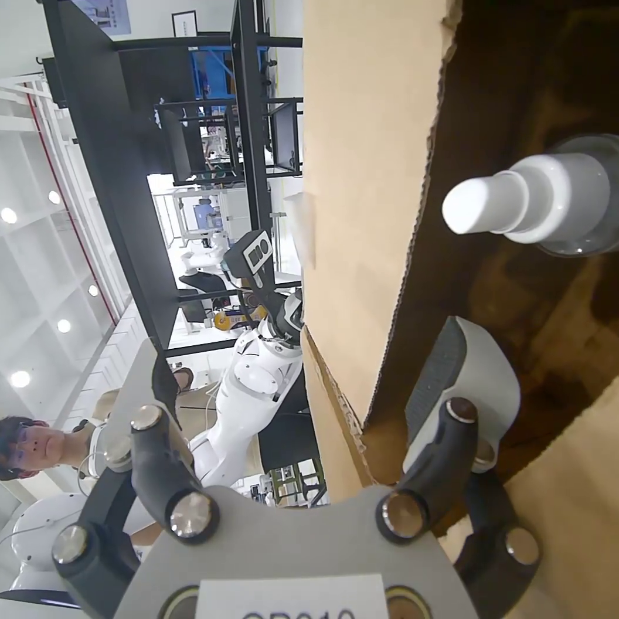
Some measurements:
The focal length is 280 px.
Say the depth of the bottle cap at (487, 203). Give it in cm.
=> Close to 7cm.
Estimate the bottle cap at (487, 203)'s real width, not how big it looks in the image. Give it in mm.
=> I'd put it at 15mm.
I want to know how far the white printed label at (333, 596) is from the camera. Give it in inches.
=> About 2in from the camera.
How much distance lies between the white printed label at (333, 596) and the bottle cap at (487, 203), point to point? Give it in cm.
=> My estimate is 9cm.
